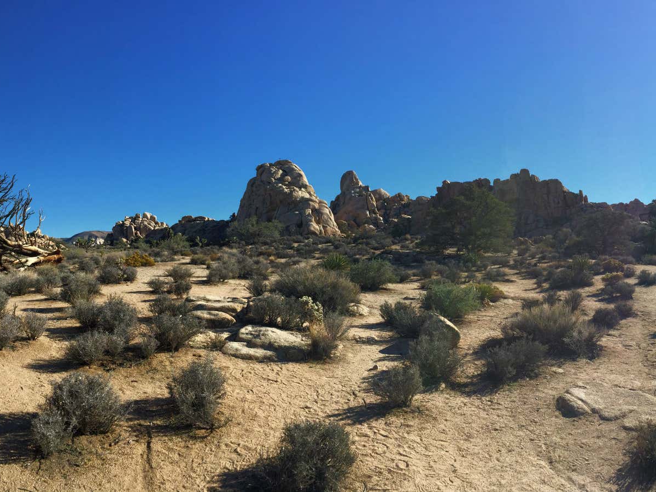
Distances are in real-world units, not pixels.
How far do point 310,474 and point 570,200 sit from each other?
192ft

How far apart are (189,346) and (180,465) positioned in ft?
11.4

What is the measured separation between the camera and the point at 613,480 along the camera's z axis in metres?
4.55

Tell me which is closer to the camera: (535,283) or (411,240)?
(535,283)

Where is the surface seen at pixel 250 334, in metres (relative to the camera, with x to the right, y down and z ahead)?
(-1.68, 1.90, 8.26)

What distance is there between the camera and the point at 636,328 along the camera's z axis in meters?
10.3

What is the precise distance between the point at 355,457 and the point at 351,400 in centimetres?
191

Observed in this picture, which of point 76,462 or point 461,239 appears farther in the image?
point 461,239

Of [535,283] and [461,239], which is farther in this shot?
[461,239]

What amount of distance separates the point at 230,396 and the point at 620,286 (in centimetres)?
1438

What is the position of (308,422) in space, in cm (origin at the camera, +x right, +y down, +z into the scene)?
(-25, 212, 467)

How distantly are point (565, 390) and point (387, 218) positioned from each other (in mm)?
60220

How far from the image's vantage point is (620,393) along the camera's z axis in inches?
259

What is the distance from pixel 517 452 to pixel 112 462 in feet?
16.0

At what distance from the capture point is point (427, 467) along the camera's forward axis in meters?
4.70

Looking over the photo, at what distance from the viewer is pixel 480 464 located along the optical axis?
4.85m

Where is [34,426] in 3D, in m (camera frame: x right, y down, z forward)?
(-3.14, 1.93, 3.97)

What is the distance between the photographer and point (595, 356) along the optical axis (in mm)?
8255

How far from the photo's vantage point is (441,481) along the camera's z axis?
444cm

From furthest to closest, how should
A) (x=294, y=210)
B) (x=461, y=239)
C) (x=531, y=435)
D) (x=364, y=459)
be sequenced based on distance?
(x=294, y=210)
(x=461, y=239)
(x=531, y=435)
(x=364, y=459)

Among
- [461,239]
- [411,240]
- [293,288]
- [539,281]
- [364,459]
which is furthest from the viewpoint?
[411,240]

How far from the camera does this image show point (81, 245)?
46.4 metres

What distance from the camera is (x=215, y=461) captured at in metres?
4.36
